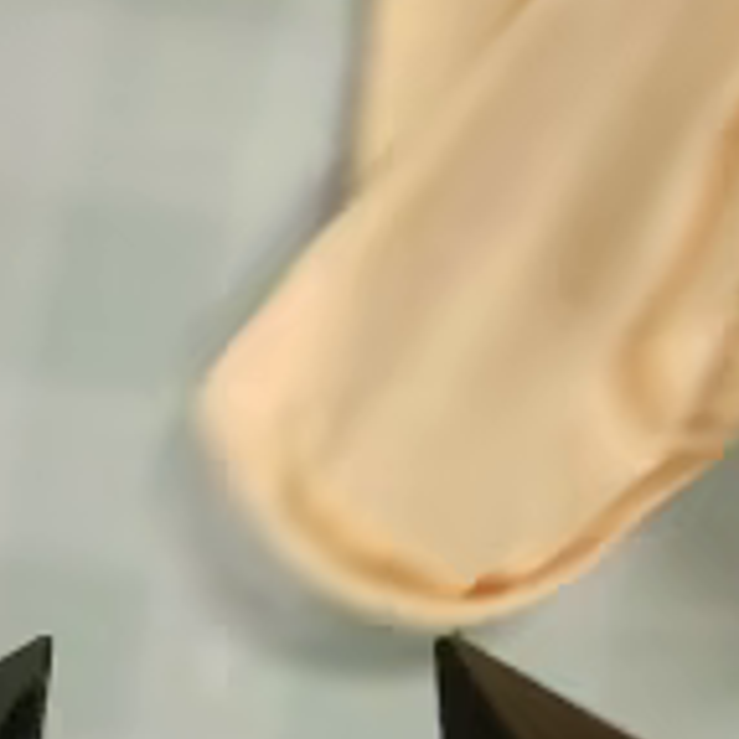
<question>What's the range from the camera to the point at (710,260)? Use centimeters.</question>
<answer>about 30.6 cm</answer>
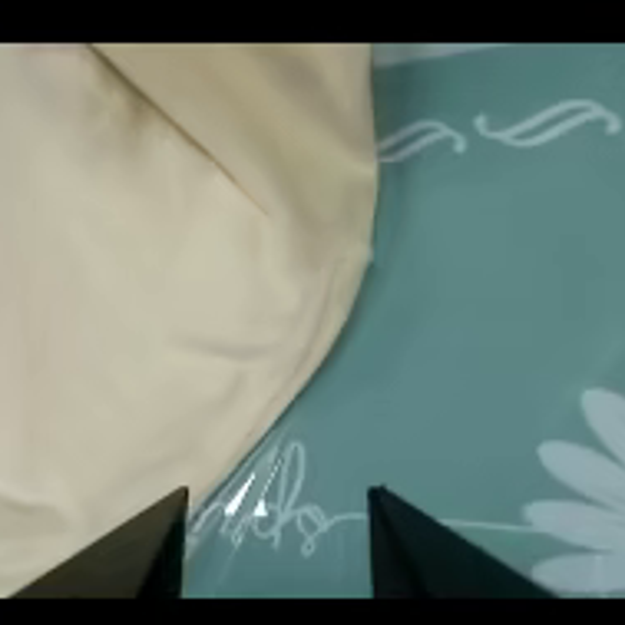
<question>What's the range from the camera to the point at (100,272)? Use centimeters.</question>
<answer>about 25.6 cm</answer>
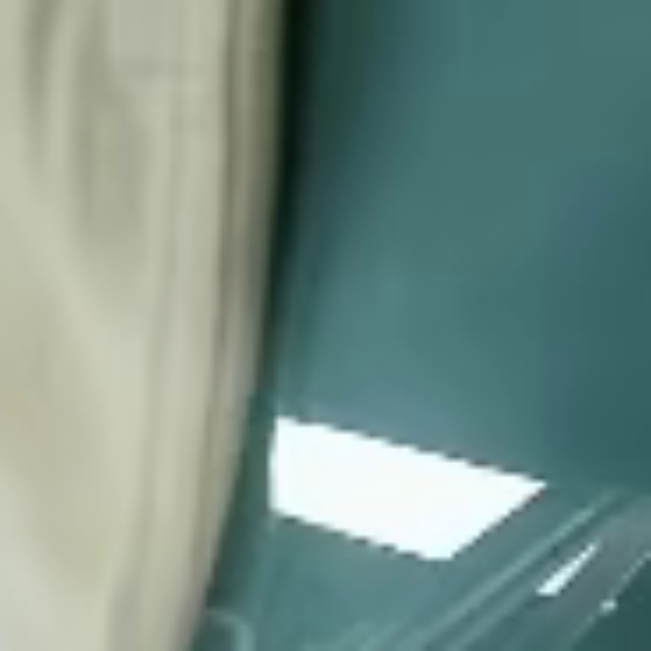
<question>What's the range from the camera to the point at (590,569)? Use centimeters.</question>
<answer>about 14.9 cm</answer>
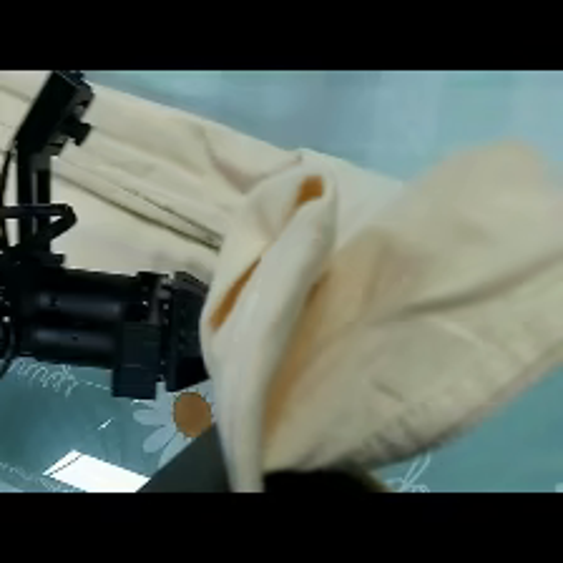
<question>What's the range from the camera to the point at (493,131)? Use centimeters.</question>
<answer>about 33.6 cm</answer>
